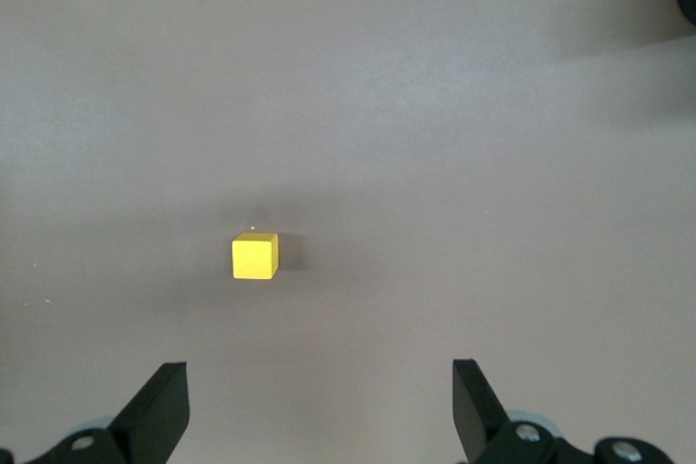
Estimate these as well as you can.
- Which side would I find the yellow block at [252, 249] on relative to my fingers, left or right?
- Left.
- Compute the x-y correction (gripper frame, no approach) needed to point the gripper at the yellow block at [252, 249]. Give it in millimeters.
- Left: 106 mm, then down: 40 mm.
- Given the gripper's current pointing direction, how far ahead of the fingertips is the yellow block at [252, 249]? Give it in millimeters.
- About 389 mm.
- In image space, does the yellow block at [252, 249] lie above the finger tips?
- Yes.
